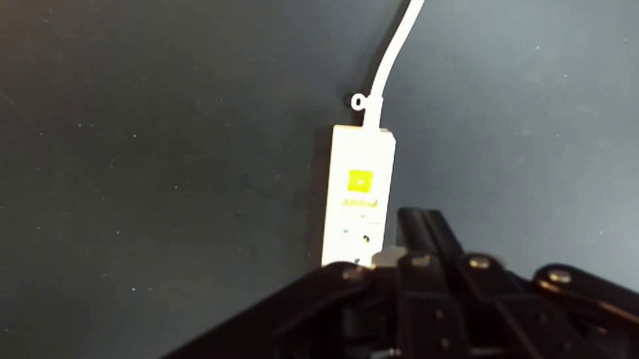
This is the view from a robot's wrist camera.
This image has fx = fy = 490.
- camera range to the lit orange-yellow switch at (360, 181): 40.8 centimeters
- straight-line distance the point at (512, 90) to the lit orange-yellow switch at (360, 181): 15.6 centimeters
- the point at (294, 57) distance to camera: 41.5 centimeters
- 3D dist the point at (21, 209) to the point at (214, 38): 23.8 centimeters
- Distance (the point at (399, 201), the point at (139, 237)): 24.6 centimeters
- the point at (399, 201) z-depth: 45.6 centimeters
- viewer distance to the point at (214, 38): 41.0 centimeters
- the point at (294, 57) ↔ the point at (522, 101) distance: 20.1 centimeters
